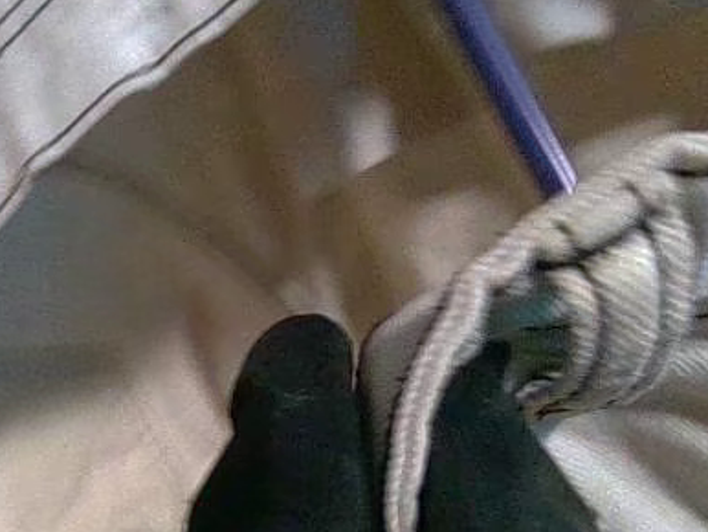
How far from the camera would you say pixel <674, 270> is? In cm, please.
7.6cm
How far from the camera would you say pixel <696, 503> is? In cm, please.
9.5cm
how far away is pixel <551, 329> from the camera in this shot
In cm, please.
7.6cm
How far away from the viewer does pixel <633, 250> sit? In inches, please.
2.9in
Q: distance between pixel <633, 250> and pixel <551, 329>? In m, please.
0.011m
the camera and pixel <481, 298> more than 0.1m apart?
no
